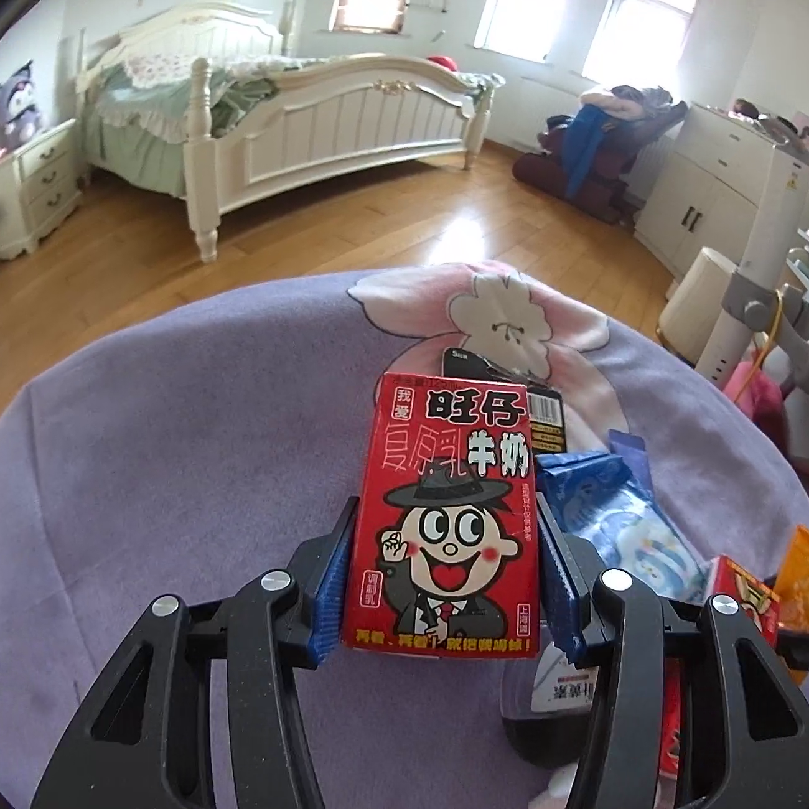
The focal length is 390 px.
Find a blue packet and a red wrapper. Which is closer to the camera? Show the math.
Blue packet: pixel (594, 498), depth ≈ 13.9 cm
Red wrapper: pixel (442, 580), depth ≈ 9.0 cm
Compare the depths: 9.0 < 13.9
Closer to the camera: red wrapper
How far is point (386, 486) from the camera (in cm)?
10.6
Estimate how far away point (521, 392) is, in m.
0.126
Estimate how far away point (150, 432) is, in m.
0.118
